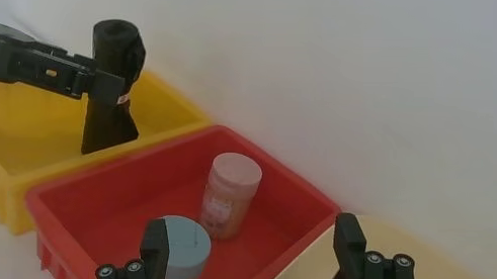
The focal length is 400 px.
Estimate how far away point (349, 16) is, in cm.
36.7
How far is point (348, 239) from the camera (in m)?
0.160
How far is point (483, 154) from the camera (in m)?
0.334
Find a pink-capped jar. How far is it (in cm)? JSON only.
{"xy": [235, 175], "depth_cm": 37.8}
